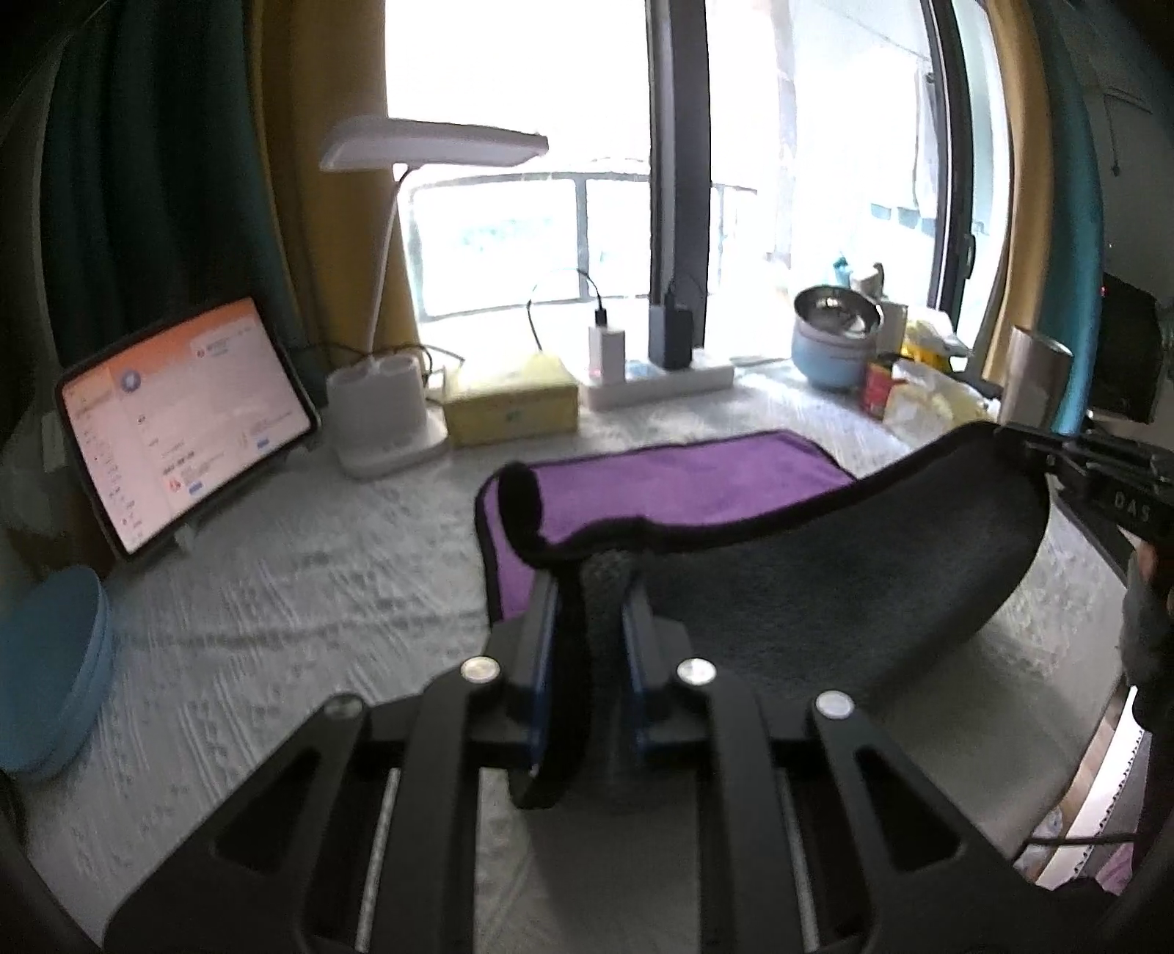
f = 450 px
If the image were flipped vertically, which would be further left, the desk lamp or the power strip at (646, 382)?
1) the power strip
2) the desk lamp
2)
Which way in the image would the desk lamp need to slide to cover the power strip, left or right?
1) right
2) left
1)
